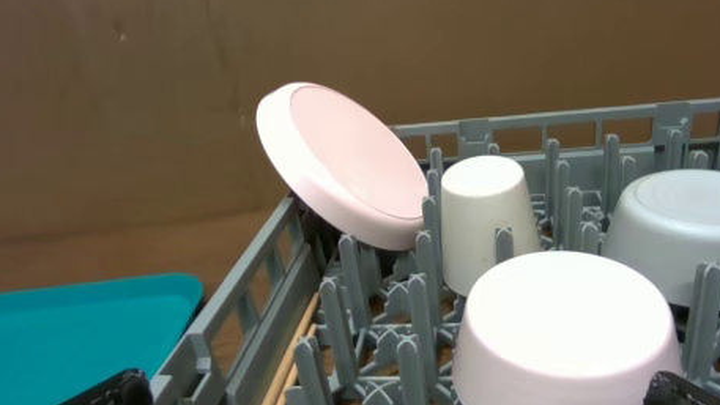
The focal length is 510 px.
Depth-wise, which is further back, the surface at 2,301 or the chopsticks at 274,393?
surface at 2,301

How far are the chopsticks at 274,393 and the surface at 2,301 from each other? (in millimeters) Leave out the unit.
359

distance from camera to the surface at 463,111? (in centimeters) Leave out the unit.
59.0

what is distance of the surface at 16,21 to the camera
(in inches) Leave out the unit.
22.4

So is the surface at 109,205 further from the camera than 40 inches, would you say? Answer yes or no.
No

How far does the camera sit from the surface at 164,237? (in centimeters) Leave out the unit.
62.4

